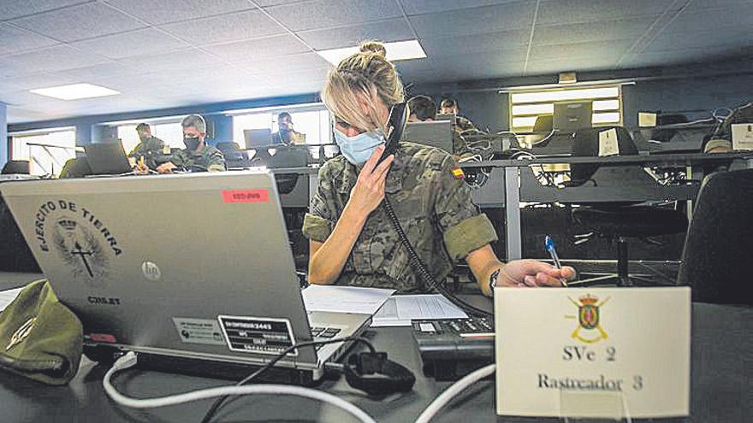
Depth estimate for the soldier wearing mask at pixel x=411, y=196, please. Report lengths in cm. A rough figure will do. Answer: 183 centimeters.
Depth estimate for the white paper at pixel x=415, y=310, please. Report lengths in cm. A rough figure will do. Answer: 132 centimeters.
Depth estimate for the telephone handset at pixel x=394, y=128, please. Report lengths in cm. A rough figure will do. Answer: 179 centimeters.
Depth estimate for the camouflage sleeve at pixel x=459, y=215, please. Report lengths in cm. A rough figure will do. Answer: 178 centimeters.
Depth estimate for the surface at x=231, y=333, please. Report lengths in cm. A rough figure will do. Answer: 95 centimeters.
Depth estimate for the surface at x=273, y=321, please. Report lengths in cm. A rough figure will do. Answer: 92 centimeters.
